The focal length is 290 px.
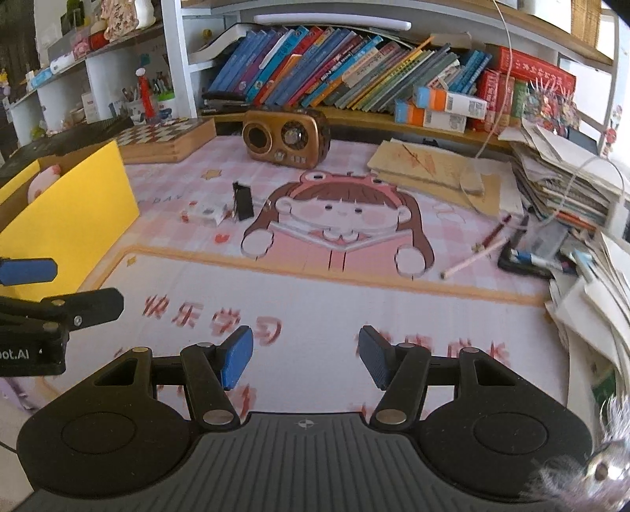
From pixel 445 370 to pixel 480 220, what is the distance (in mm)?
332

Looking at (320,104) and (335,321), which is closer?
(335,321)

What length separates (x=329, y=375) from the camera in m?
0.204

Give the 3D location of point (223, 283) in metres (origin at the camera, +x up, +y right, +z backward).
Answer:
(-0.021, -0.077, -0.274)

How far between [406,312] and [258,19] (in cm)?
59.2

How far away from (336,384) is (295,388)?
30 millimetres

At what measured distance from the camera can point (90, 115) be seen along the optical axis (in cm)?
73.1

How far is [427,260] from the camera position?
28.8 centimetres

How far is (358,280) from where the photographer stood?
272 mm

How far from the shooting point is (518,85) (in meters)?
0.426

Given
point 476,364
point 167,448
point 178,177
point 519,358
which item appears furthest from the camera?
point 178,177

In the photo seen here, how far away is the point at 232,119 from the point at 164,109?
0.235 meters

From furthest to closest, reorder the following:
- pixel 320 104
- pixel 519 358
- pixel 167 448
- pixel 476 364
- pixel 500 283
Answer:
pixel 320 104, pixel 500 283, pixel 519 358, pixel 476 364, pixel 167 448

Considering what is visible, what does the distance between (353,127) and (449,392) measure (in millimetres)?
523

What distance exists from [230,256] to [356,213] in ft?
0.519

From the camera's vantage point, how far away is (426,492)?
3.4cm

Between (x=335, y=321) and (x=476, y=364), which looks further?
(x=335, y=321)

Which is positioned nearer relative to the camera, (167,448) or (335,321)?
(167,448)

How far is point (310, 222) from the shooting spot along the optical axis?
1.115 ft

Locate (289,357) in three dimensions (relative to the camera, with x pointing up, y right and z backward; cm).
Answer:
(-7.3, -1.0, -21.7)

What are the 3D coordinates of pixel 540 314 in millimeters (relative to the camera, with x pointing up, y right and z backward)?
(-53, 239, -223)

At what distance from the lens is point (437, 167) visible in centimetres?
42.5

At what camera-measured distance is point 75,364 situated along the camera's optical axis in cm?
20.1
